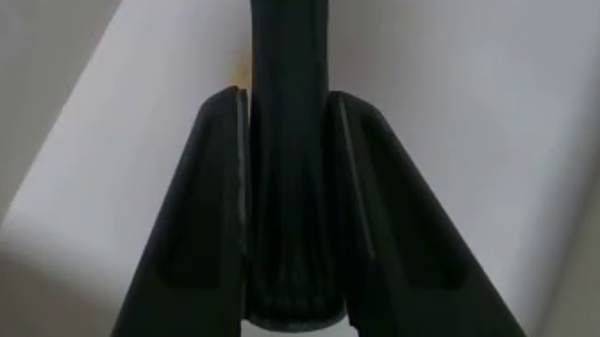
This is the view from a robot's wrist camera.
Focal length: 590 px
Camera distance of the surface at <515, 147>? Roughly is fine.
0.39 meters
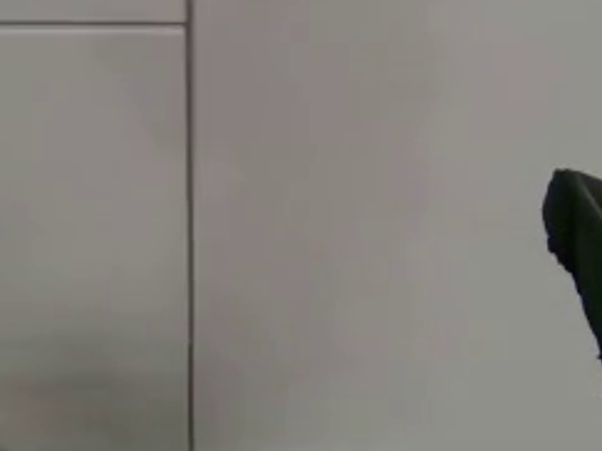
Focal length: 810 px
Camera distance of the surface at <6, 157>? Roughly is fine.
0.37 meters
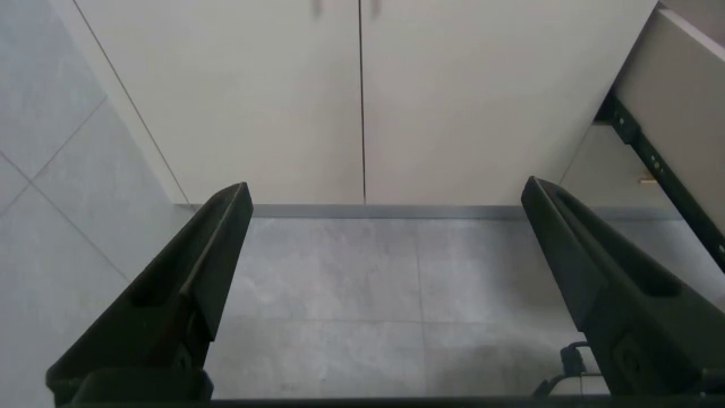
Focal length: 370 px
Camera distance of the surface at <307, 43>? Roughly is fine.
0.60 meters
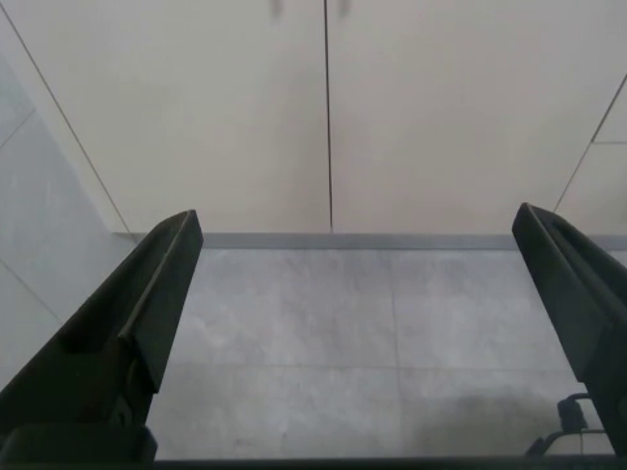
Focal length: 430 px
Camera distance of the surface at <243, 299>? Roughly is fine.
0.97 meters
